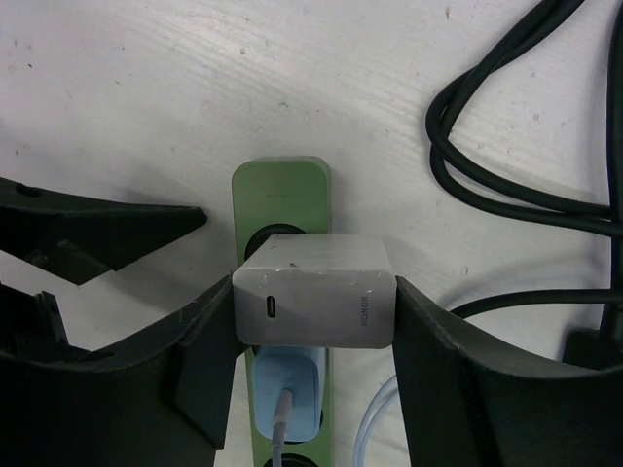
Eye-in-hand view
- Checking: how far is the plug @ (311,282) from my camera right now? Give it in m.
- approx. 0.126m
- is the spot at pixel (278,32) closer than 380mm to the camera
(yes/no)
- yes
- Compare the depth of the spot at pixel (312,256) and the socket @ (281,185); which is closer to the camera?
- the spot at pixel (312,256)
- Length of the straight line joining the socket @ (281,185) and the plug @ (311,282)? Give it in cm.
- approx. 6.7cm
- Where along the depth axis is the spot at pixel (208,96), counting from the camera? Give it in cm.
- approx. 19.9cm
